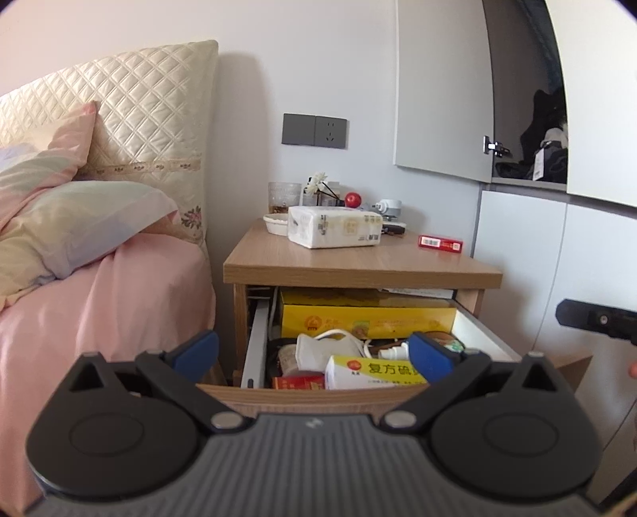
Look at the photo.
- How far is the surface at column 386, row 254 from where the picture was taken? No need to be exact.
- 44 cm
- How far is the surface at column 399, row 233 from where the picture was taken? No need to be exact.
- 65 cm
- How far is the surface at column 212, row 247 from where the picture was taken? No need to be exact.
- 76 cm
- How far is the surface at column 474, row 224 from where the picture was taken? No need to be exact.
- 87 cm
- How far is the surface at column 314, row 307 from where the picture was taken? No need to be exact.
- 38 cm
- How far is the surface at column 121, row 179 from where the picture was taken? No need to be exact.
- 54 cm
